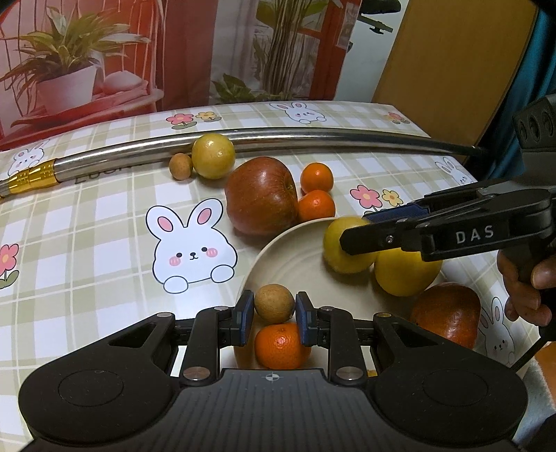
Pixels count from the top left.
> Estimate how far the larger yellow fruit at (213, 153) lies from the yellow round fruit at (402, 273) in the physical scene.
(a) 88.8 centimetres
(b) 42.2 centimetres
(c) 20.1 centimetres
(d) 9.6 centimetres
c
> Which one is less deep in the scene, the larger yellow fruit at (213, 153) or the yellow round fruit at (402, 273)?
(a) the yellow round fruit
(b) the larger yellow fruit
a
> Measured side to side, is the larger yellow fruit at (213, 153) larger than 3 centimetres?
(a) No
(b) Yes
b
